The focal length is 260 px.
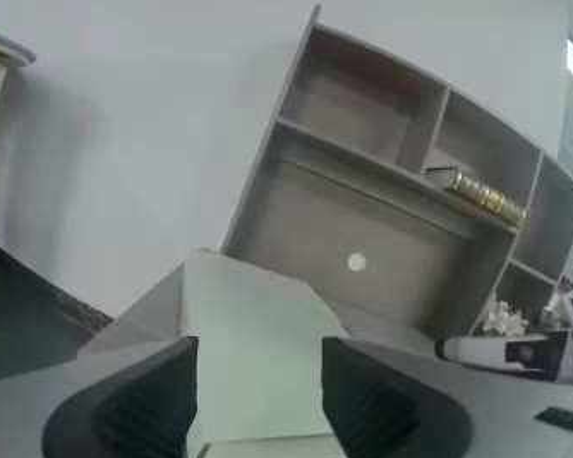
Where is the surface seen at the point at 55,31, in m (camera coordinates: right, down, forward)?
(-0.722, -0.631, 0.502)

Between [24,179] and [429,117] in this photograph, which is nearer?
[429,117]

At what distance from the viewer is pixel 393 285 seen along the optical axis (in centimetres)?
66.7

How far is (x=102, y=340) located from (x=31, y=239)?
75.7 cm

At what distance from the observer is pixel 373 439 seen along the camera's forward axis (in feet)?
0.221

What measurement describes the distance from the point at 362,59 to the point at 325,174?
10.61 inches

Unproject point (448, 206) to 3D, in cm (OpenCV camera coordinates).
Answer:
(40.2, -5.2, 59.3)

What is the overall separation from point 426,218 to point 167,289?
23.81 inches

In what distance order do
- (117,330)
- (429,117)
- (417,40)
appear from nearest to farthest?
(117,330) → (429,117) → (417,40)

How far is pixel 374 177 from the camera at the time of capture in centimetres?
59.8

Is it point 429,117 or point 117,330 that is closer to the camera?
point 117,330

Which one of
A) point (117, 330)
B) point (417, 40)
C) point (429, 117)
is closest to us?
point (117, 330)

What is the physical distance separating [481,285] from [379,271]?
0.263m

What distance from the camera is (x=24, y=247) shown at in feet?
2.050

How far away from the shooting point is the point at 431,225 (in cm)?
63.6

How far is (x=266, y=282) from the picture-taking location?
440 mm

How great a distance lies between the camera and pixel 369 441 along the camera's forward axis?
0.226 feet

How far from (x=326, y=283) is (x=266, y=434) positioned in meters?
0.524

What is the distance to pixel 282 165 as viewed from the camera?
599 mm

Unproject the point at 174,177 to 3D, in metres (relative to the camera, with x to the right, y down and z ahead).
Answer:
(-0.283, -0.130, 0.607)

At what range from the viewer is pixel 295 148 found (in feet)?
1.910

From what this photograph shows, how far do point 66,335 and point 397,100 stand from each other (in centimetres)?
113.6
